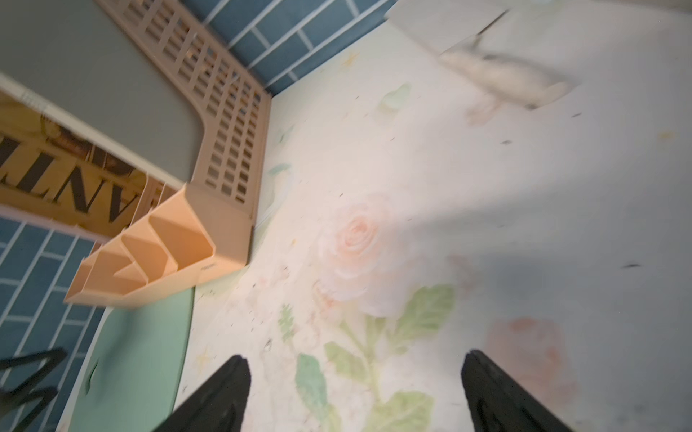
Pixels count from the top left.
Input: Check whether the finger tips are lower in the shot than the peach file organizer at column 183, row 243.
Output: Yes.
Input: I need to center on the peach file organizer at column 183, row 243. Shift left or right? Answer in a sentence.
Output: In the photo, the peach file organizer at column 183, row 243 is found to the left of the gripper.
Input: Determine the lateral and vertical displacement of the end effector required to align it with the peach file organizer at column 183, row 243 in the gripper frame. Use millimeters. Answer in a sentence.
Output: In the gripper's own frame, pointing the fingers straight at the peach file organizer at column 183, row 243 calls for a shift of 221 mm left and 87 mm down.
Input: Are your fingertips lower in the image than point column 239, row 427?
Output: No.
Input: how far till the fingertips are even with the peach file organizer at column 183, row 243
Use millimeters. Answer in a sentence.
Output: Moving straight along its axis, the tool tip reaches the level of the peach file organizer at column 183, row 243 after 216 mm.
